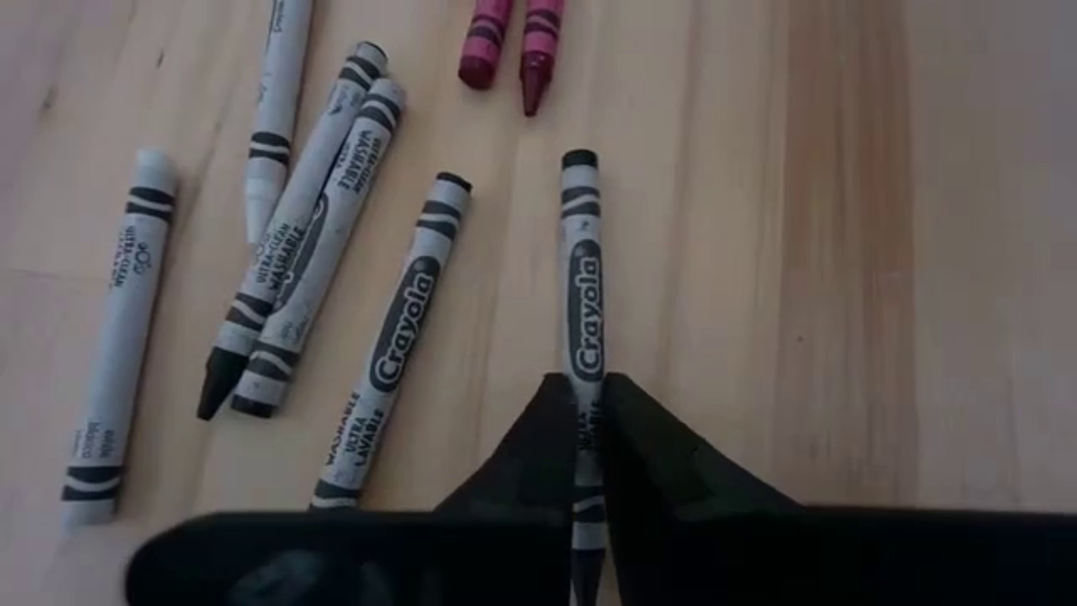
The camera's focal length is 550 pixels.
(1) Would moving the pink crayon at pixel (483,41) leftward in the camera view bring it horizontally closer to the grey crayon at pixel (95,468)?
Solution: Yes
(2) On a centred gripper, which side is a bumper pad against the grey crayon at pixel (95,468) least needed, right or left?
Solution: Right
